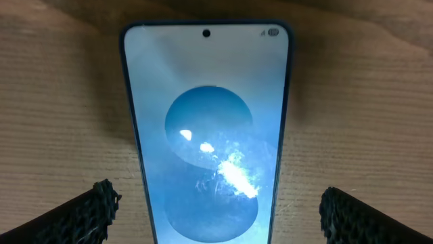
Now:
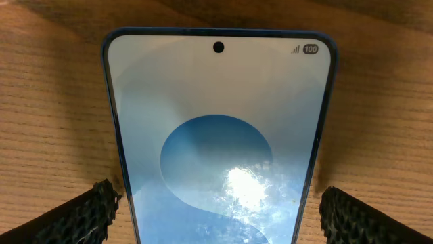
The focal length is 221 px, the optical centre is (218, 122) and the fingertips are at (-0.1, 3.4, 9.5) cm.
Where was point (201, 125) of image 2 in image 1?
[196, 95]
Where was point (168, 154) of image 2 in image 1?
[171, 120]
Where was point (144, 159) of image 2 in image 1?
[153, 125]
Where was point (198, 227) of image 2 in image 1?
[197, 183]
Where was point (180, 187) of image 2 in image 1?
[181, 148]
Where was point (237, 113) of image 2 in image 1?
[222, 84]
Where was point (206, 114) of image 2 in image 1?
[199, 85]
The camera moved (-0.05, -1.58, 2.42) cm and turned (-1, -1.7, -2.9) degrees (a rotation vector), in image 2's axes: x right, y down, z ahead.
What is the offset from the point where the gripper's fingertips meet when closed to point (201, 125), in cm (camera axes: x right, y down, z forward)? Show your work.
Match in image 1: (196, 95)
Lens distortion: small
With the camera's turn undone = (196, 95) rotated by (1, 1.7, 2.9) degrees = (204, 90)
Parallax in y = 90 − 125 = -35 px
Pixels from centre = 90 − 122 = -32 px
Depth = (focal length × move down − pixels from centre × move ahead) / parallax = (221 × (-1.58) − (-32) × 2.42) / (-35) = (-349.18 − (-77.44)) / (-35) = -271.74 / (-35) = 7.8 cm
Right of the camera = (x − centre x) × depth / focal length = (201 − 218) × 7.8 / 221 = -0.6 cm
Down from the camera = (y − centre y) × depth / focal length = (125 − 122) × 7.8 / 221 = 0.1 cm
From the fingertips = (right, down, depth) − fingertips = (-0.6, 0.1, 7.8) − (-0.1, 3.4, 9.5) = (-0.5, -3.3, -1.7) cm
Would closing now pinch that exact spot? no
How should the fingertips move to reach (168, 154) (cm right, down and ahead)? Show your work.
Match in image 1: (171, 120)
Lens distortion: small
With the camera's turn undone = (171, 120) rotated by (1, 1.7, 2.9) degrees = (178, 114)
Parallax in y = 114 − 154 = -40 px
Pixels from centre = 114 − 122 = -8 px
Depth = (focal length × move down − pixels from centre × move ahead) / parallax = (221 × (-1.58) − (-8) × 2.42) / (-40) = (-349.18 − (-19.36)) / (-40) = -329.82 / (-40) = 8.2 cm
Right of the camera = (x − centre x) × depth / focal length = (168 − 218) × 8.2 / 221 = -1.9 cm
Down from the camera = (y − centre y) × depth / focal length = (154 − 122) × 8.2 / 221 = 1.2 cm
From the fingertips = (right, down, depth) − fingertips = (-1.9, 1.2, 8.2) − (-0.1, 3.4, 9.5) = (-1.8, -2.2, -1.3) cm
Would closing now pinch that exact spot? no
